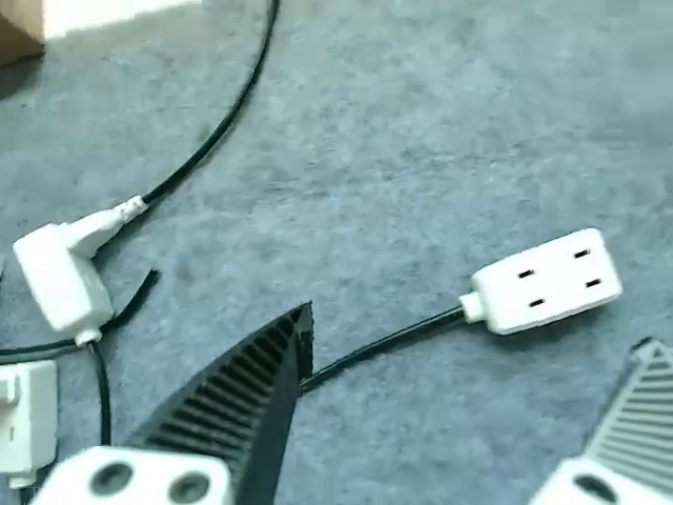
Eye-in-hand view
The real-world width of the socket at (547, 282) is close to 2.8 centimeters.
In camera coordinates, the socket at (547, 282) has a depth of 18.3 centimeters.
